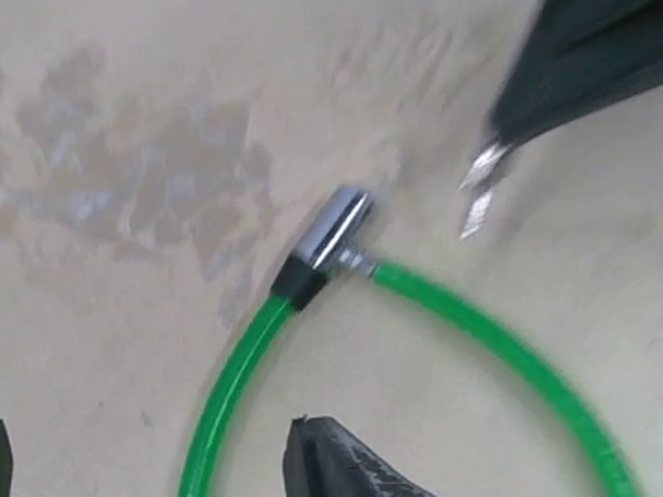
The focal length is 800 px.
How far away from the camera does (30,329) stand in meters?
0.35

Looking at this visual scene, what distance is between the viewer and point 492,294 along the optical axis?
0.36 metres

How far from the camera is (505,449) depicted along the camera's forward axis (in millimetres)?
334

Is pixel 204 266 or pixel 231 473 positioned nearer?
pixel 231 473

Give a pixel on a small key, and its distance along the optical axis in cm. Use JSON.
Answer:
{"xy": [479, 196], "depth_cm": 34.9}

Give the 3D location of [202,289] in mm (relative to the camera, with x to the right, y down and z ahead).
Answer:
(-59, 18, 356)

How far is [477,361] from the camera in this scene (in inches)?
13.64

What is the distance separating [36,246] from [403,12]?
211 mm

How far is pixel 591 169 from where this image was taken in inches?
14.82

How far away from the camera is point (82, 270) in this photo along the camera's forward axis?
0.36 metres

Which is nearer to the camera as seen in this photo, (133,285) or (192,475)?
(192,475)

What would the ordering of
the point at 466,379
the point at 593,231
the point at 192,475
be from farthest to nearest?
the point at 593,231 > the point at 466,379 > the point at 192,475

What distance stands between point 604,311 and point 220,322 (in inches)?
6.39

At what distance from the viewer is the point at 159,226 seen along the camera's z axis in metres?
0.37

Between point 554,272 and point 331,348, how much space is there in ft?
0.33

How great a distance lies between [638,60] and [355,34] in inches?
5.99

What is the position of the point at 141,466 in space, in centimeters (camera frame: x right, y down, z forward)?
(-8.2, 9.4, 32.9)

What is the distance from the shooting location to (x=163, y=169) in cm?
37.6
